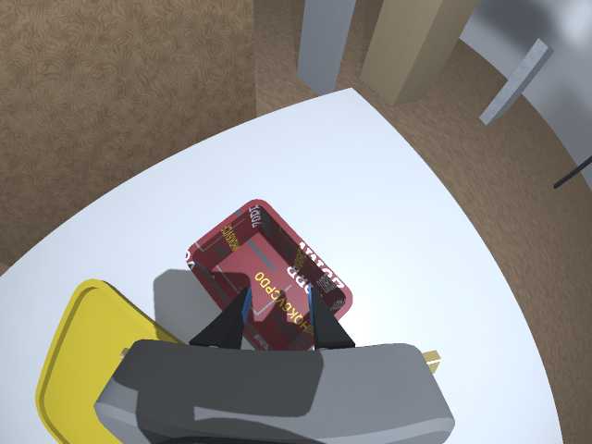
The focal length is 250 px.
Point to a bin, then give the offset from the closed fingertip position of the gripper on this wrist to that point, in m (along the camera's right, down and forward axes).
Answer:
(268,276), offset (-0.013, 0.006, 0.066)

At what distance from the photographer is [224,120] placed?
26.09 inches

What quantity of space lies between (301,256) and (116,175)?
26.11 inches

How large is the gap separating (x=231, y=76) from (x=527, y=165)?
2670 mm

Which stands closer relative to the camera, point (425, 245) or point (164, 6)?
point (425, 245)

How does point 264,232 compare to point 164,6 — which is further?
point 164,6

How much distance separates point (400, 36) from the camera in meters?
1.18

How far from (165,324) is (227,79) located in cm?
57.9

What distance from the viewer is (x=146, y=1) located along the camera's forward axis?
26.3 cm

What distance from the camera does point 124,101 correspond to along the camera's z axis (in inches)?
16.37

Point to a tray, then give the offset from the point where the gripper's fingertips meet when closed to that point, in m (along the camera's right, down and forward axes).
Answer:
(89, 360), offset (-0.180, 0.088, 0.016)

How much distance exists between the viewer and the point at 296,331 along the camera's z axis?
7.14 inches

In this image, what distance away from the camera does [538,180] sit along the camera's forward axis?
5.219 feet

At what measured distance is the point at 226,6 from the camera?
0.36 m

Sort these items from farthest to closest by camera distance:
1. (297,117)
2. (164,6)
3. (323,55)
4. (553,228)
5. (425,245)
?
(553,228) → (323,55) → (164,6) → (297,117) → (425,245)

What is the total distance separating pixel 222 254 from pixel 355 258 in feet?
0.37

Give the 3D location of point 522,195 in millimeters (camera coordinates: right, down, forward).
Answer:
(1887, -220, 1470)

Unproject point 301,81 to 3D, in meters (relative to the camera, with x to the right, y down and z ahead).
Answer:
(0.037, -1.032, 1.640)

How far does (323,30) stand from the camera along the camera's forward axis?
1154mm
